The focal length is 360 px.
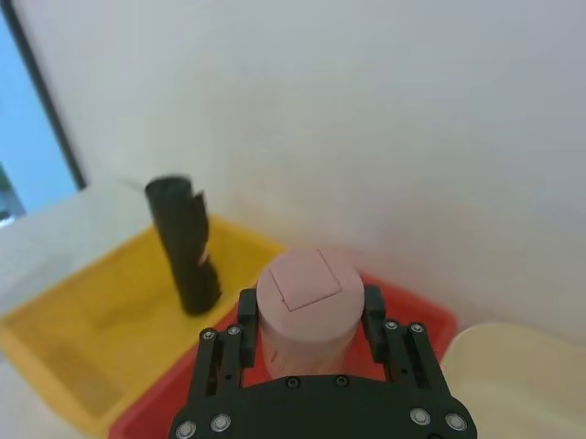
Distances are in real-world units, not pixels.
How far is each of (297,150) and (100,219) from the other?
304mm

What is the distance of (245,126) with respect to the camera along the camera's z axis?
411 millimetres

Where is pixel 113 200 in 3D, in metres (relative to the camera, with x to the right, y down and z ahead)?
(-0.263, -0.027, 0.520)

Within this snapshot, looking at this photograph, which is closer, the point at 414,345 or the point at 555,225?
the point at 414,345

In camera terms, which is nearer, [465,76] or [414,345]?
[414,345]

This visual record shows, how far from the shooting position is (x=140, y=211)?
49.7 cm

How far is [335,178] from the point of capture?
0.372 m

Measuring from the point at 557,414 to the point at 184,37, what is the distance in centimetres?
50.3

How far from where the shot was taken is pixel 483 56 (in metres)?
0.260

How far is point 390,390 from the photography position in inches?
4.20

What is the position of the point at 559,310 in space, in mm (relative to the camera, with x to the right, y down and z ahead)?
(224, 77, 300)

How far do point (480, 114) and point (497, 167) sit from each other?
0.145 feet

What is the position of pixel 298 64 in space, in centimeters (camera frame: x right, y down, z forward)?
(0.3, -14.8, 34.2)

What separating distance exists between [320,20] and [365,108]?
3.37 inches

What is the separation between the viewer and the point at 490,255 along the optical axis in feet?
1.037

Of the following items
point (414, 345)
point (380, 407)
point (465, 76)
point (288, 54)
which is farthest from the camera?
point (288, 54)

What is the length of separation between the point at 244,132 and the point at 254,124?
19mm

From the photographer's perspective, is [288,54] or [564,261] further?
[288,54]

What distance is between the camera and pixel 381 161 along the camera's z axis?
1.102ft

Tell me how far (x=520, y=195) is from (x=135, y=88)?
47.8 centimetres

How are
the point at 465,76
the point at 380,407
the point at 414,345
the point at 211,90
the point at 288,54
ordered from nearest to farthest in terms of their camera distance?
the point at 380,407 → the point at 414,345 → the point at 465,76 → the point at 288,54 → the point at 211,90

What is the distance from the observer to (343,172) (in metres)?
0.363

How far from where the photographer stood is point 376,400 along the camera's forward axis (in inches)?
4.08
